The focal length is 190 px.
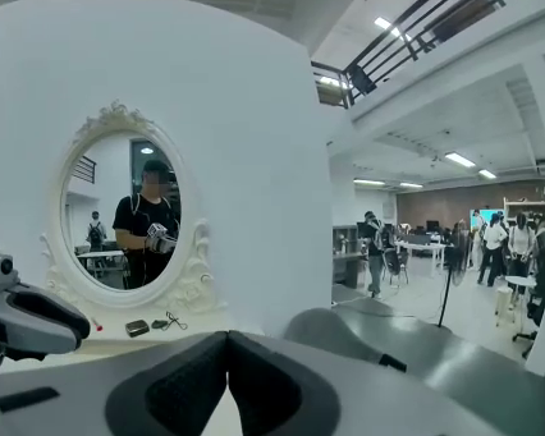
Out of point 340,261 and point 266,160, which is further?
point 340,261

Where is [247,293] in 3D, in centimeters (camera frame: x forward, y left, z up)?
(66.7, 8.4, -27.4)

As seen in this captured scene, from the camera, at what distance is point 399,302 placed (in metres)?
2.950

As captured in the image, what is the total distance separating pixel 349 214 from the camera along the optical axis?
448.4 centimetres

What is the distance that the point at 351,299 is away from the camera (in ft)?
9.422

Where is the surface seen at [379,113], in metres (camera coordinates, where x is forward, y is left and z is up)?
(2.392, -1.451, 1.382)

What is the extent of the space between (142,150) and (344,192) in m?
4.466

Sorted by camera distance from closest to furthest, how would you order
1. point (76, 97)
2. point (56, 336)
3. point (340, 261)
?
1. point (56, 336)
2. point (76, 97)
3. point (340, 261)

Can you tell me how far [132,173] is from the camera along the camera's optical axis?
543 mm

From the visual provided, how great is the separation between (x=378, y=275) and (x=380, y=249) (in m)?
0.455

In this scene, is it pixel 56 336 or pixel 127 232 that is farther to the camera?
pixel 127 232

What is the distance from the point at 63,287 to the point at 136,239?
335 mm

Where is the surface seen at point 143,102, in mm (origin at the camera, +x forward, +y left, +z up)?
(528, 417, 416)

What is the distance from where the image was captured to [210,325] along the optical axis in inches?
21.15

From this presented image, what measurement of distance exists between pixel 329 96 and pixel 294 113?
9.123 ft

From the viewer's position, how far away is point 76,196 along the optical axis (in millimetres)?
458

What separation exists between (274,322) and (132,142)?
866 mm

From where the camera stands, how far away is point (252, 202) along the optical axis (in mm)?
685

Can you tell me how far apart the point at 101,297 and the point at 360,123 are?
338.2cm

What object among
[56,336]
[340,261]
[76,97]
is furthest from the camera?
[340,261]

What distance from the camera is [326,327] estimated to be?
2.483 feet

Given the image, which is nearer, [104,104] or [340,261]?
[104,104]

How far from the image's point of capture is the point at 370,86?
2.616 metres
